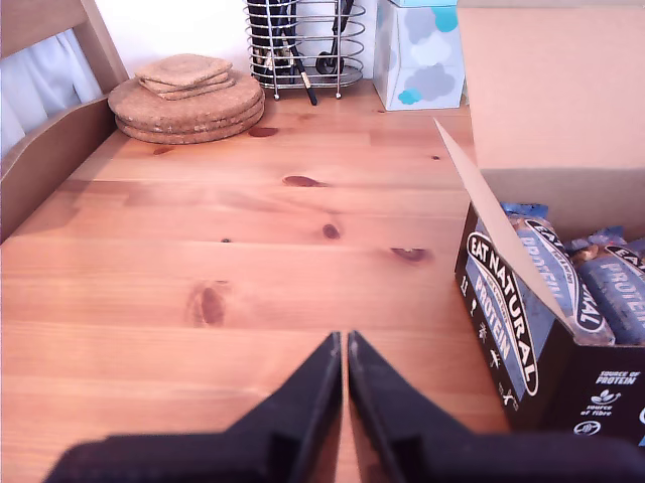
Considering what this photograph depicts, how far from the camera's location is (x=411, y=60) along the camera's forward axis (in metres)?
0.54

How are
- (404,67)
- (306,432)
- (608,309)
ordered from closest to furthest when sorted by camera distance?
(306,432), (608,309), (404,67)

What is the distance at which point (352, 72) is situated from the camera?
61.9cm

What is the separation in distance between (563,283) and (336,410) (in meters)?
0.16

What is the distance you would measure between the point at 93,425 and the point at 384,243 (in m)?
0.22

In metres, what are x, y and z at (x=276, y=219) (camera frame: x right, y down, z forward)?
(-0.044, -0.023, 0.380)

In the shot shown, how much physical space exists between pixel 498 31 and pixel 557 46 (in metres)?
0.04

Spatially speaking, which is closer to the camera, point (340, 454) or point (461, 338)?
point (340, 454)

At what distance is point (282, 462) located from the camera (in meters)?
0.06

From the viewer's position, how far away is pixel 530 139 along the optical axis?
0.911 feet

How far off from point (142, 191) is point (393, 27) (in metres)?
0.33

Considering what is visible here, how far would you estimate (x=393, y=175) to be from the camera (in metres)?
0.44

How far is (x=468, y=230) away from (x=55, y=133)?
1.261 feet

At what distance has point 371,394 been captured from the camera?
93 millimetres

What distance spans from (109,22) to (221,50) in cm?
14.7

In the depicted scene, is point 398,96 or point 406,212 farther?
point 398,96

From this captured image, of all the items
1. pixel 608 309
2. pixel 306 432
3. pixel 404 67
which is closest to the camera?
pixel 306 432

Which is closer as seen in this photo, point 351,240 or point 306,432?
point 306,432

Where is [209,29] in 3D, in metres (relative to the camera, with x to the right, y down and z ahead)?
(-0.164, -0.296, 0.623)

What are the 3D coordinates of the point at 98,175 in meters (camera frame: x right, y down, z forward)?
(-0.223, -0.069, 0.442)

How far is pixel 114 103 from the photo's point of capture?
51.3 centimetres

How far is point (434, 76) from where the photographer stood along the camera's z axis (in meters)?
0.55

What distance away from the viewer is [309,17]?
0.59 meters
